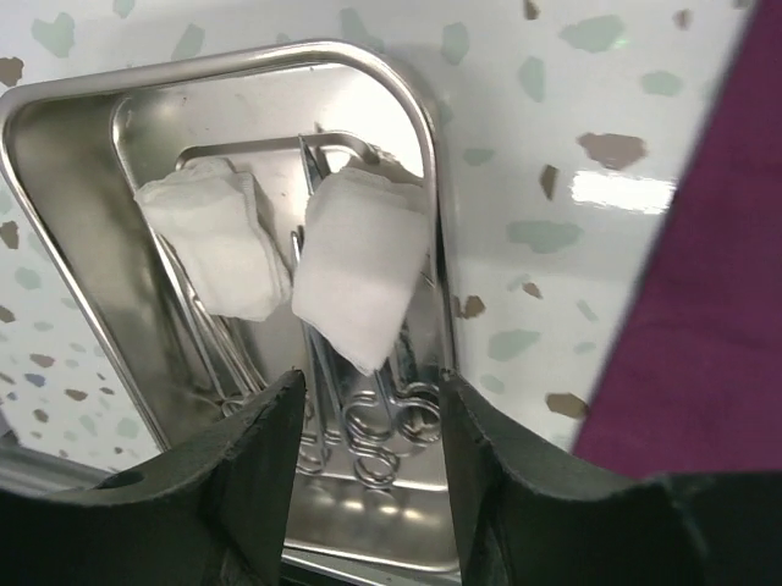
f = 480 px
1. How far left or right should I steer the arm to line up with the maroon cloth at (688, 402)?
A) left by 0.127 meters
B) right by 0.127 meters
B
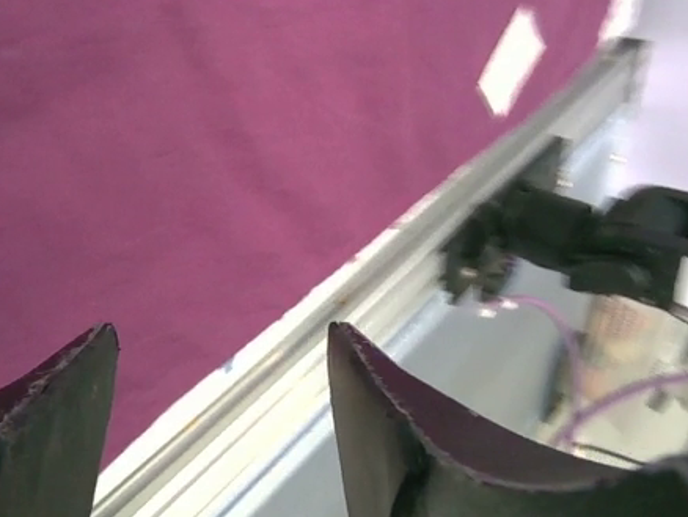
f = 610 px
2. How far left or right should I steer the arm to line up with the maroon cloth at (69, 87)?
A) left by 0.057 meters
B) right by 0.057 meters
A
